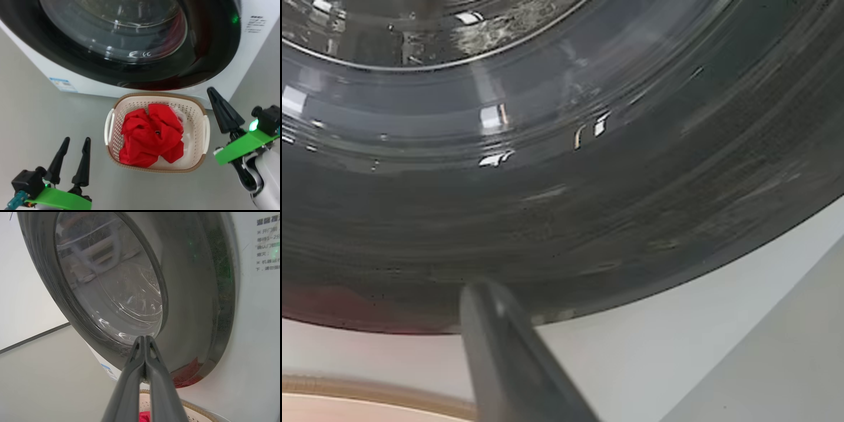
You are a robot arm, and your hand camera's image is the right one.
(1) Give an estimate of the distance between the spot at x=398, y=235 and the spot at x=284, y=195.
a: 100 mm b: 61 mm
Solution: b
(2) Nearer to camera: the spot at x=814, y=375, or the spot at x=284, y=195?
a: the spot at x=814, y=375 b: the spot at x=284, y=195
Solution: b
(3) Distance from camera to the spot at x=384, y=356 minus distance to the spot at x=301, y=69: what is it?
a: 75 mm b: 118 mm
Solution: b
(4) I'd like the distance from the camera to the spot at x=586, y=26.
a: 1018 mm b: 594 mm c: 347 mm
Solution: c
